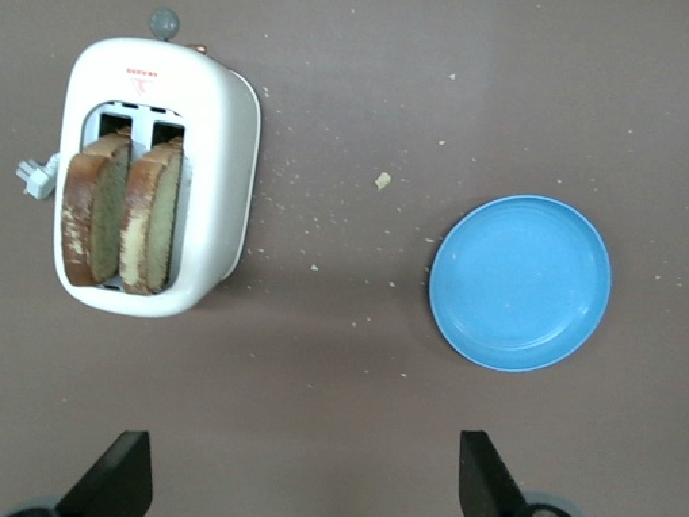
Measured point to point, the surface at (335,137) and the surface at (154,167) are 24.8 cm apart.
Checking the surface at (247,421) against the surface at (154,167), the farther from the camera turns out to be the surface at (247,421).
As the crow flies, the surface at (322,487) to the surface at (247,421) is 12.5 cm.
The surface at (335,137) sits 56.0 cm from the camera.
